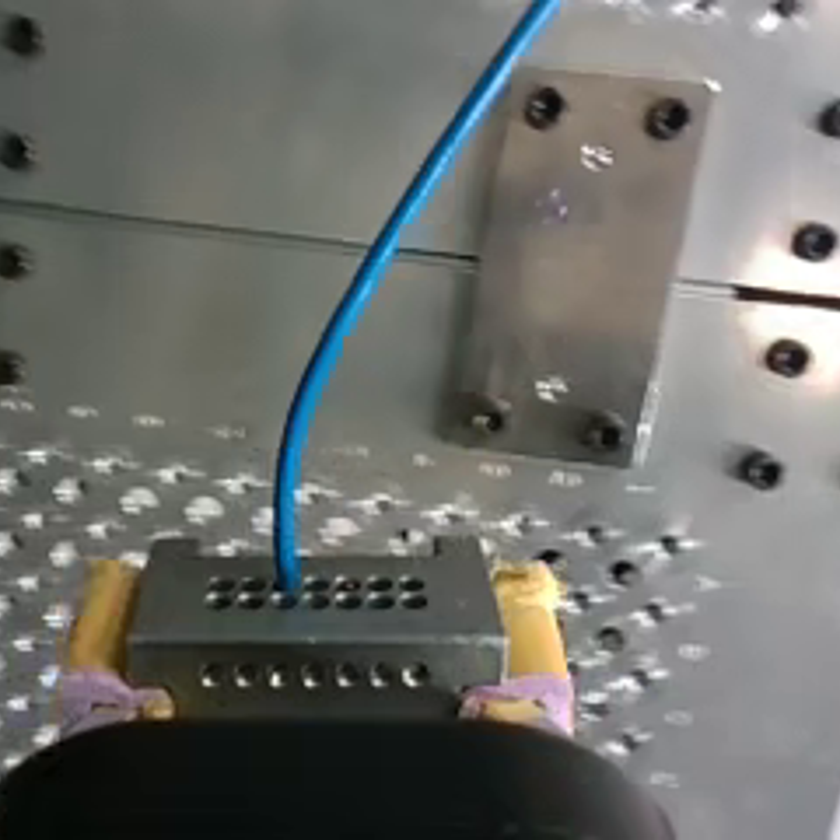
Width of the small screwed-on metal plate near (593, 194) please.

1.9 in

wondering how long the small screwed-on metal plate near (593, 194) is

3.8 in

